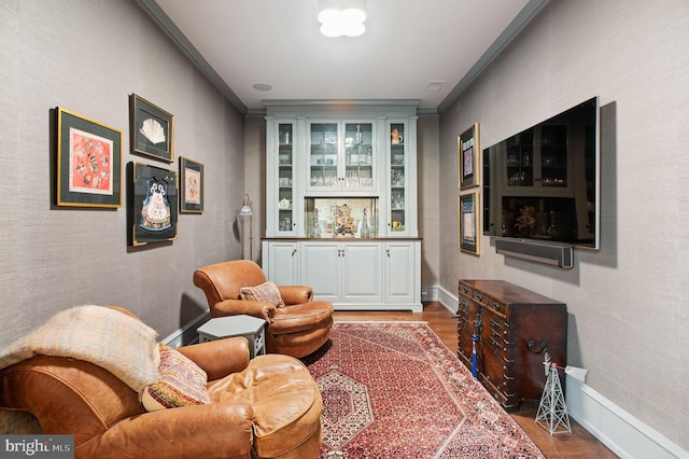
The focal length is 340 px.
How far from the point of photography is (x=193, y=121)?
3.28m

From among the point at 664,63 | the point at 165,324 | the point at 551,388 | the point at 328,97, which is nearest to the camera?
the point at 664,63

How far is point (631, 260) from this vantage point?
174 cm

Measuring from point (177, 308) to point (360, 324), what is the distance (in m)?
1.94

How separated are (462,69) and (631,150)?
7.51 ft

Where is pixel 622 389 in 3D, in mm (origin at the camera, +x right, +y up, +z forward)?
(1456, -836, 1777)

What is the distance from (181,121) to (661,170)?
3.36m

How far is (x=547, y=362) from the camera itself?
2084mm

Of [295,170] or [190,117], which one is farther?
[295,170]

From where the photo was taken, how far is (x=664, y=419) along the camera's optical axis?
5.06 ft

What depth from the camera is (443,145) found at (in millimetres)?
4879

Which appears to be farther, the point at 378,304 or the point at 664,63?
the point at 378,304

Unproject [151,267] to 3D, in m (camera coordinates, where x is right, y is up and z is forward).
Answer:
(-1.45, -0.29, 2.54)

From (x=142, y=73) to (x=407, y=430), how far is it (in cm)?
296

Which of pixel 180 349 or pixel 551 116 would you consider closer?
pixel 180 349

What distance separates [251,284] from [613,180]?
289cm

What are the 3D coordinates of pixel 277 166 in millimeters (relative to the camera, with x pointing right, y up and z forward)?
(-927, 868, 4684)

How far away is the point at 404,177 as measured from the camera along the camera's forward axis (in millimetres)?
4695

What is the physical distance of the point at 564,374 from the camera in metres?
2.15

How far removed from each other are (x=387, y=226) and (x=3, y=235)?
3.80 metres

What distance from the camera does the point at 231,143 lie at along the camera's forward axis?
174 inches

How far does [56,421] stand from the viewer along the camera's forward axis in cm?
109

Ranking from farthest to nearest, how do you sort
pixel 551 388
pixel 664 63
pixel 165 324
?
pixel 165 324, pixel 551 388, pixel 664 63
